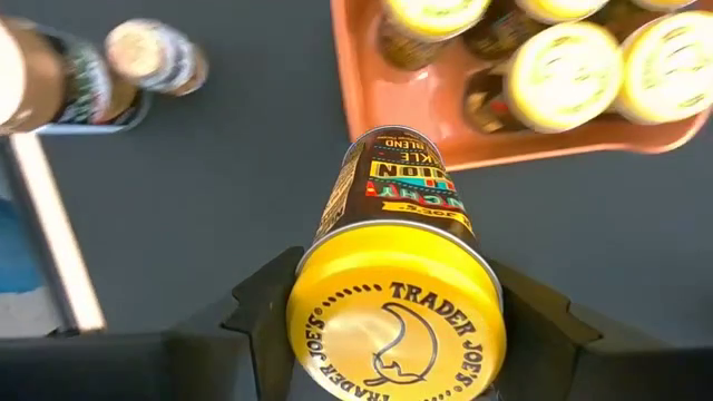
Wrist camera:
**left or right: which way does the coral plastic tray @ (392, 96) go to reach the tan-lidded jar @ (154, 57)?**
Left.

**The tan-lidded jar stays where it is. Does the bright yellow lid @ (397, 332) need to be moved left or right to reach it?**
Left.

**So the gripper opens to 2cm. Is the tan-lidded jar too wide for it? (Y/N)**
Y.

